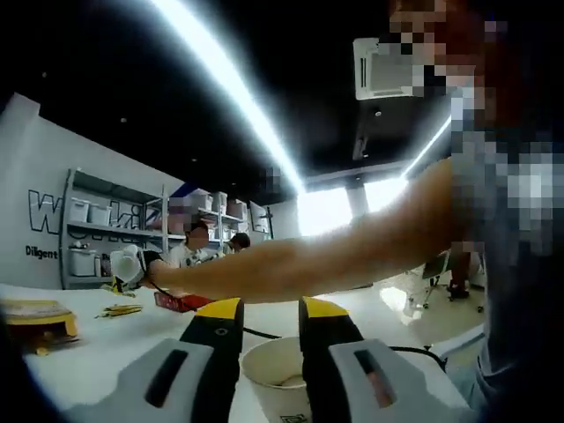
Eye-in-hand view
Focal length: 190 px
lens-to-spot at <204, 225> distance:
1.51 m.
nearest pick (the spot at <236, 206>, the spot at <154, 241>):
The spot at <154, 241>.
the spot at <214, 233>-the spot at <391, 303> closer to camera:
The spot at <391, 303>.
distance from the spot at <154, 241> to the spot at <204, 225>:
1.60 m.
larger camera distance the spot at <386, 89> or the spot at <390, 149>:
The spot at <390, 149>.
